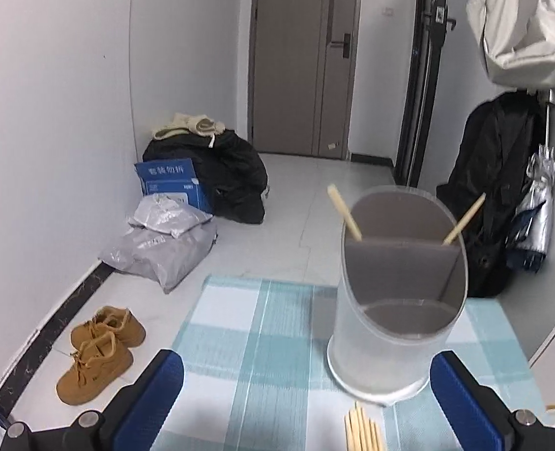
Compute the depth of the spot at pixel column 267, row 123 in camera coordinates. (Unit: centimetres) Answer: 250.2 cm
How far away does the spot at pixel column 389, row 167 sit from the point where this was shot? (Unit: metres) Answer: 2.381 m
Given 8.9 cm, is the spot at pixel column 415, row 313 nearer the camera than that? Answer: no
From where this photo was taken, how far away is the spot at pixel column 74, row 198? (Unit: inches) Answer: 35.1 in
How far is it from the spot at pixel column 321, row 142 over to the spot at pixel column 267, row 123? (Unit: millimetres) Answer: 488 mm
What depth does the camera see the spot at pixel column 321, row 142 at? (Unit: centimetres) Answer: 248.0 cm
